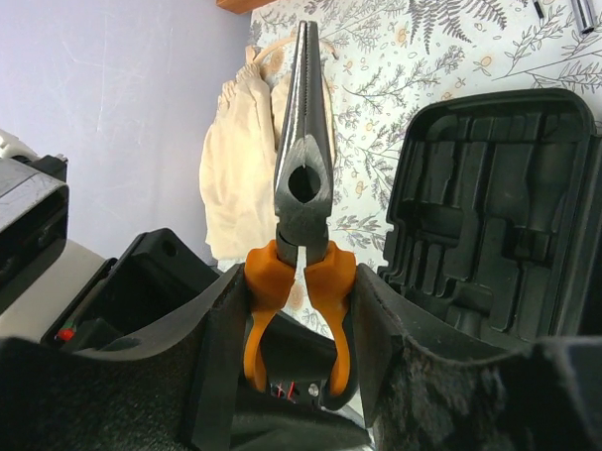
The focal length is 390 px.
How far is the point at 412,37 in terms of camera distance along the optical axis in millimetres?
383

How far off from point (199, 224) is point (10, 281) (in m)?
0.619

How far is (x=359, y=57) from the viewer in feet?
1.454

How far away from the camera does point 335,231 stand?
0.459 m

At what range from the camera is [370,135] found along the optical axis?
422mm

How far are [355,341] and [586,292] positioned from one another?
17.2 centimetres

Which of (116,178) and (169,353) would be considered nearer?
(169,353)

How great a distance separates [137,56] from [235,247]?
35.7cm

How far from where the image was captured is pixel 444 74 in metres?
0.350

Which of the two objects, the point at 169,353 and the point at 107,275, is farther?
the point at 107,275

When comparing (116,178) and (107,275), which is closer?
(107,275)

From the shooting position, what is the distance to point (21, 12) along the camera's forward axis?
546 millimetres

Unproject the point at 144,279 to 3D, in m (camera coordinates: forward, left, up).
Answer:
(0.179, 0.072, -0.025)

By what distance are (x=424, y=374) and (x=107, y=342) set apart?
0.120m

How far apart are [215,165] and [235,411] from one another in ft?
1.797

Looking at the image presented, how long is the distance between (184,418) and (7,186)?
106 millimetres

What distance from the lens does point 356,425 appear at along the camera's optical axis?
0.162 metres

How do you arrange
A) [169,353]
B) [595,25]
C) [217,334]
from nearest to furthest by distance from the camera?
[169,353] → [217,334] → [595,25]

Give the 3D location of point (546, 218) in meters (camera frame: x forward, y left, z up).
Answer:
(0.258, -0.165, 0.005)

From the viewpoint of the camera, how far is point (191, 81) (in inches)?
27.33

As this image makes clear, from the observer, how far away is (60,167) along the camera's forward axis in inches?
5.67

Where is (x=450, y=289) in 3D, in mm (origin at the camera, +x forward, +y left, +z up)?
(316, -122, -53)

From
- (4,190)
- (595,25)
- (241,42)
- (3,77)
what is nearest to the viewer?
(4,190)
